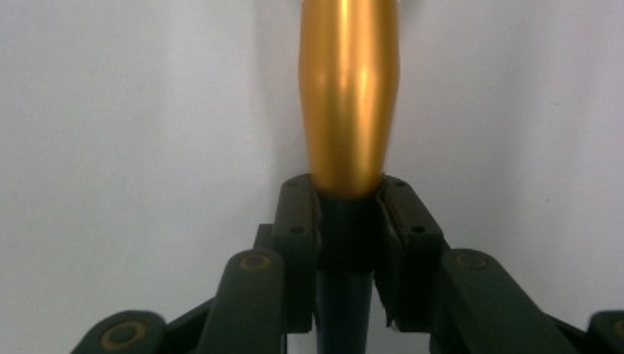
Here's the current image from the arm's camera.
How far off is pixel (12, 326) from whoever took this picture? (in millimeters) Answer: 110 mm
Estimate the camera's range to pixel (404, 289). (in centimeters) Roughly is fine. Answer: 7 cm
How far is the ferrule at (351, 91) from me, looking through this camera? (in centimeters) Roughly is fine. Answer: 8 cm
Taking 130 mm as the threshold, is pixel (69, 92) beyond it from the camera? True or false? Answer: False
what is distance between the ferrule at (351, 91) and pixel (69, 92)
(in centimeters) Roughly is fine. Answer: 8 cm
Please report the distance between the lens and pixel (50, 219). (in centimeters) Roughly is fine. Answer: 11 cm
